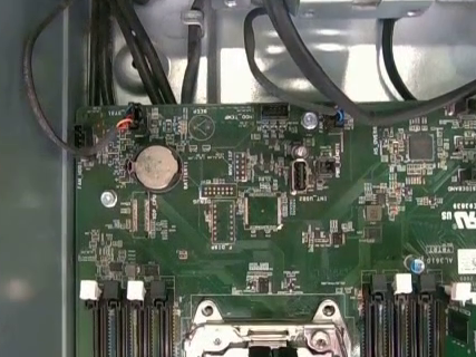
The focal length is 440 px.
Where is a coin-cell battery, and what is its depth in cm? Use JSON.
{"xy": [158, 166], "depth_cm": 20.2}
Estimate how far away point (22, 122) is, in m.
0.170
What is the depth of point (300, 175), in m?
0.194
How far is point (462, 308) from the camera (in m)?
0.182
